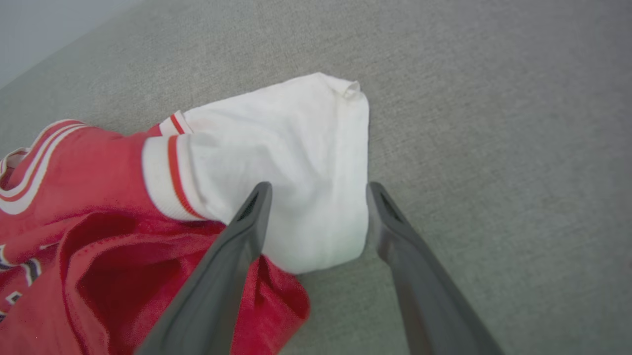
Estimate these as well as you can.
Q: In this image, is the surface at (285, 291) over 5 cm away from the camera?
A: yep
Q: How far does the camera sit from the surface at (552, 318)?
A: about 10.0 cm
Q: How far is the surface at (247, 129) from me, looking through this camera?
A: about 14.6 cm
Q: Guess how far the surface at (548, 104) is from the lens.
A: about 12.7 cm
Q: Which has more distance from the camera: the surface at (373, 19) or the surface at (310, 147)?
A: the surface at (373, 19)
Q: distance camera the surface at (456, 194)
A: about 12.3 cm
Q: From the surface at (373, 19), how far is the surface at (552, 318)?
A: about 19.9 cm
